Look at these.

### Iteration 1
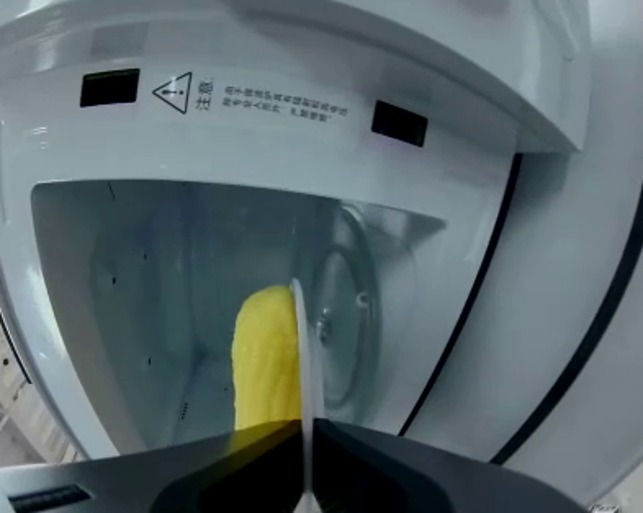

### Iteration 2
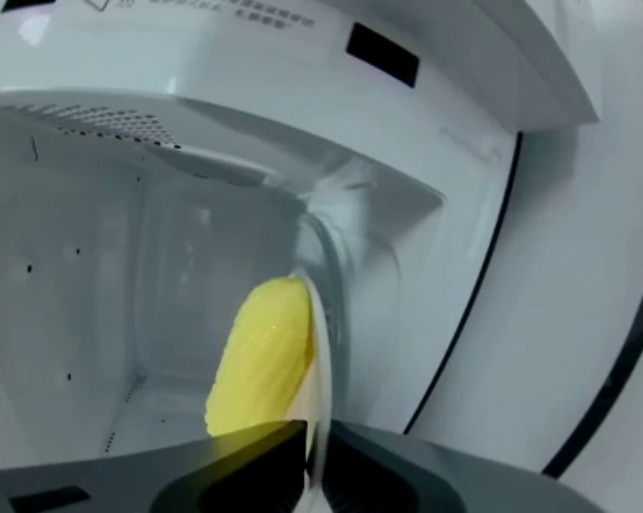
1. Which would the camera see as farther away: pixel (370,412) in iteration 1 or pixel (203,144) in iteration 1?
pixel (370,412) in iteration 1
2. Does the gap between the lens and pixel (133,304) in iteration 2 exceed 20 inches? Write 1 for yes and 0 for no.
0
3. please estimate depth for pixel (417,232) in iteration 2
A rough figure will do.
4 inches
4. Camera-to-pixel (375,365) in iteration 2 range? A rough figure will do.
4 inches
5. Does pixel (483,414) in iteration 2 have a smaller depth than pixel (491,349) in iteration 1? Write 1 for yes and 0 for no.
1
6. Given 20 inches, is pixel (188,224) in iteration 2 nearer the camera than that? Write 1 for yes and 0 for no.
1
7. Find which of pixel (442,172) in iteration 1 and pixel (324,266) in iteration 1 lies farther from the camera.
pixel (324,266) in iteration 1
